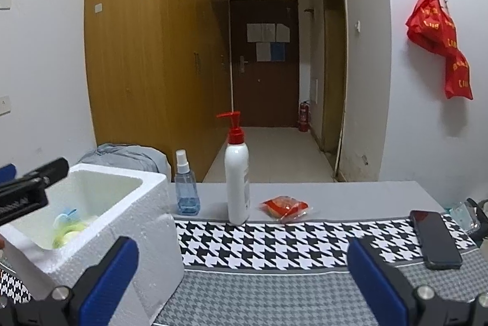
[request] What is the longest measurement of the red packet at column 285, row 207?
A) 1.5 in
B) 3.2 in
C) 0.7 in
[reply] B)
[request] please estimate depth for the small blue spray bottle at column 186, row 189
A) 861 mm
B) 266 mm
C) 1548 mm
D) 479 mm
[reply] D)
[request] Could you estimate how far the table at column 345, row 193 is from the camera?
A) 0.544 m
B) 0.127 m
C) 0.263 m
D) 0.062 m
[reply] A)
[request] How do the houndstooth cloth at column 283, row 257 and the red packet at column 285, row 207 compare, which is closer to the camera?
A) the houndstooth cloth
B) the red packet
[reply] A)
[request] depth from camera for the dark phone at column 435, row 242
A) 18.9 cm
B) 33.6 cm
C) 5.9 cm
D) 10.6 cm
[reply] B)
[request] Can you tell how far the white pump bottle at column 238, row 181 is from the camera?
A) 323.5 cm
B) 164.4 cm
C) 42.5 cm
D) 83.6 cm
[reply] C)
